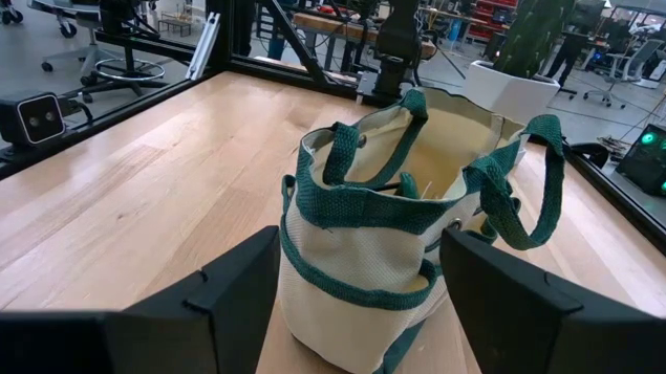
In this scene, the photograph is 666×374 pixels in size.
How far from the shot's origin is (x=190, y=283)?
0.069 metres

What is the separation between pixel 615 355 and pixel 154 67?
10.995ft

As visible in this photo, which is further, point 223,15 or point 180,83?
point 223,15

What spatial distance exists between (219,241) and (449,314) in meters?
0.201

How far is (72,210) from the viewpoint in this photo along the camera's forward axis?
0.956 ft

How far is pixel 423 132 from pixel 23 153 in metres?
0.389

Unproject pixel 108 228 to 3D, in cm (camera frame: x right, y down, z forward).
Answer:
(-18.7, 3.5, 28.2)

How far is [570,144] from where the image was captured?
0.639 metres

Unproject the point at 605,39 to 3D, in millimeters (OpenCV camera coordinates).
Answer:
(3551, -1924, 4400)

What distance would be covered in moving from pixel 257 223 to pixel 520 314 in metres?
0.278

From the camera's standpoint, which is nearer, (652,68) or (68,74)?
(68,74)

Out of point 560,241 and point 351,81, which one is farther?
point 351,81

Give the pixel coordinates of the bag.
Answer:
(402, 239)

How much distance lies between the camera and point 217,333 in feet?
0.204

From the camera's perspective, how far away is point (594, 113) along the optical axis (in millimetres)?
4475

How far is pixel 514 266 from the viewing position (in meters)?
0.077

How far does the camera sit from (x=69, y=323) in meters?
0.035

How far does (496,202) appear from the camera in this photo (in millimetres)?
139
